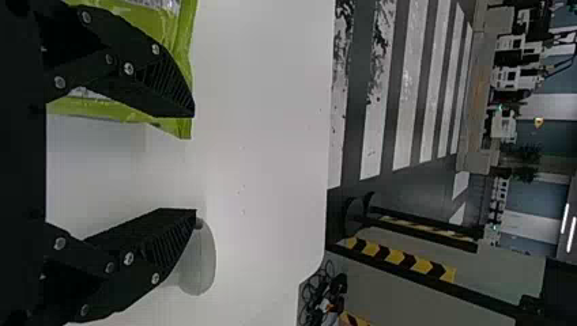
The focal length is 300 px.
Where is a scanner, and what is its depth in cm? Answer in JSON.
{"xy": [198, 261], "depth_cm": 26.9}
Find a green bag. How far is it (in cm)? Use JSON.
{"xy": [187, 44], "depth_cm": 25.5}
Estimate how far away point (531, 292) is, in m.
1.721
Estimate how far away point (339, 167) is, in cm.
213.4
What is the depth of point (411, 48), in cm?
296.3
